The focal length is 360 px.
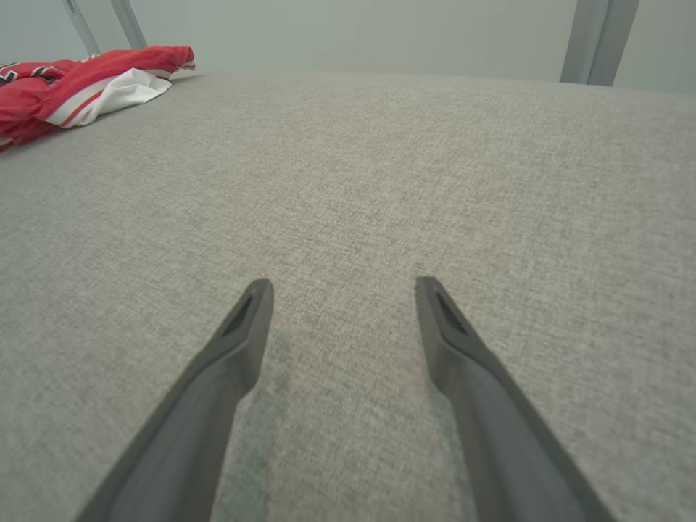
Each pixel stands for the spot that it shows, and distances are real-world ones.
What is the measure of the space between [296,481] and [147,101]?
38.2 centimetres

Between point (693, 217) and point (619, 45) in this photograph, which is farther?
point (619, 45)

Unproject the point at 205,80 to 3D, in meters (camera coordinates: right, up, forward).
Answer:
(-0.156, 0.197, 0.380)

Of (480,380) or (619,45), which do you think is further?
(619,45)

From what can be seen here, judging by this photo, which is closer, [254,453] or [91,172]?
[254,453]

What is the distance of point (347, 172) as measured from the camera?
7.17 inches

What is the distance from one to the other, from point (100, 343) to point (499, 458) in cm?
13.6

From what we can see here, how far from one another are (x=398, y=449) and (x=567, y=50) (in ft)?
1.987

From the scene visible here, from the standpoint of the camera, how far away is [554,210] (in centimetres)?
14.2

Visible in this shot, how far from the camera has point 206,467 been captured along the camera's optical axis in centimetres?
6.3

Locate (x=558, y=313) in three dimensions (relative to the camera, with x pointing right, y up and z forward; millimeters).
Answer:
(63, -16, 110)

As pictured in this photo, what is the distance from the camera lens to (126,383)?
115 millimetres

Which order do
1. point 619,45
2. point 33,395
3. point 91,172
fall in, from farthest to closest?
1. point 619,45
2. point 91,172
3. point 33,395

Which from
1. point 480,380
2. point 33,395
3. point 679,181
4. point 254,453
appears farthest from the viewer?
point 679,181

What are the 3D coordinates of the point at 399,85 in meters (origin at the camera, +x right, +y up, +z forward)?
(0.040, 0.136, 0.278)

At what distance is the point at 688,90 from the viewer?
0.464 meters

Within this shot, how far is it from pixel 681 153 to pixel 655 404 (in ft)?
0.442

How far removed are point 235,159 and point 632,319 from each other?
199 millimetres

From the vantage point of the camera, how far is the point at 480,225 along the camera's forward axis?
0.141m

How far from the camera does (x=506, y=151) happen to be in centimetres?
17.8

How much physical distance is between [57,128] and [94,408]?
0.355 meters

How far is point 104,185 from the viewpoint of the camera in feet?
0.707

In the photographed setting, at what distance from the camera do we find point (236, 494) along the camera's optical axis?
0.088m
